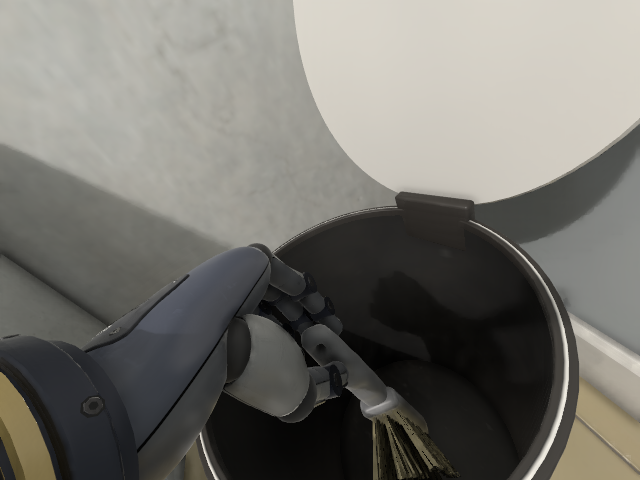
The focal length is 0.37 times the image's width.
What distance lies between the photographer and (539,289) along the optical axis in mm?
145

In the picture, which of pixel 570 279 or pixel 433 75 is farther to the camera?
pixel 570 279

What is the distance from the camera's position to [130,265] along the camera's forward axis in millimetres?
455

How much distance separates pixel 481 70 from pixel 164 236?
18.93 inches

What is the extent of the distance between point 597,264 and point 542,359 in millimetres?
211

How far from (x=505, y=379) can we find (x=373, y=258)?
18.8 cm

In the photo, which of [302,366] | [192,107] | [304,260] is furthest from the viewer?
[192,107]

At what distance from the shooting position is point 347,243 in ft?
1.00

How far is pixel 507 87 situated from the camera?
0.483 feet

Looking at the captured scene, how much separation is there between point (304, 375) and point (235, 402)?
0.14 meters

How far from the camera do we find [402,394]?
418 millimetres

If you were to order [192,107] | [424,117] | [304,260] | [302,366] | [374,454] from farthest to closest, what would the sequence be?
[192,107]
[304,260]
[374,454]
[424,117]
[302,366]

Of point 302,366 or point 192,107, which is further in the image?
point 192,107

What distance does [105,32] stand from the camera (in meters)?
0.32

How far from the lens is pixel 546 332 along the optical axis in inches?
5.70

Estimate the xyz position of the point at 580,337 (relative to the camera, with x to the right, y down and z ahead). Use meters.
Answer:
(0.338, 0.127, 0.336)

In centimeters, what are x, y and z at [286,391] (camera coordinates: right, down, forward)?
(-1.3, 5.9, 10.0)

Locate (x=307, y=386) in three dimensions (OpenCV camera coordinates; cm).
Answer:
(-0.5, 6.3, 11.2)

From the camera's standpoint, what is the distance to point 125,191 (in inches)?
15.79

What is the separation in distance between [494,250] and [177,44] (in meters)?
0.44

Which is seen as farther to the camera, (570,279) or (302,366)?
(570,279)

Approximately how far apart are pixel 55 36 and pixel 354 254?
43.9 centimetres

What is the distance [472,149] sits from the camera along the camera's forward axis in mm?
181
